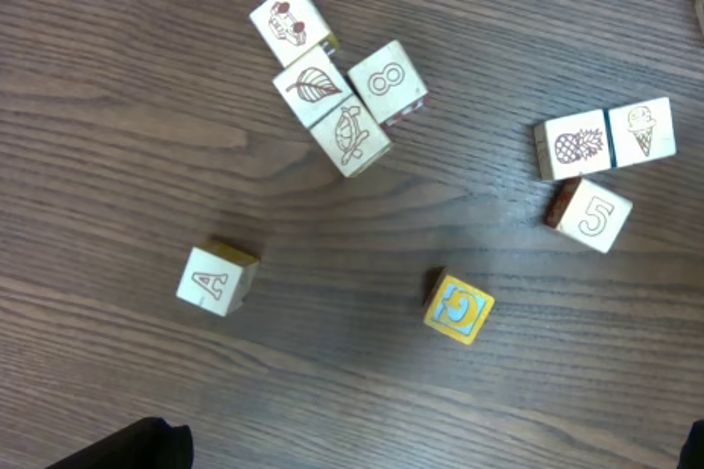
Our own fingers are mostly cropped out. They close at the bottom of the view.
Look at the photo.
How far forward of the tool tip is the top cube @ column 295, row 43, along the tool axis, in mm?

199 millimetres

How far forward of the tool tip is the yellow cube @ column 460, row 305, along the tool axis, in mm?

160 millimetres

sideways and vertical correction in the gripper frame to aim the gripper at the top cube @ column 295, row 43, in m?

left: 0.060 metres, up: 0.068 metres

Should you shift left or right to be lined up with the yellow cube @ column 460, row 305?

right

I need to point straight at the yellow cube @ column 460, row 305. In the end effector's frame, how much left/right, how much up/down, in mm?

right: 24 millimetres, down: 59 millimetres

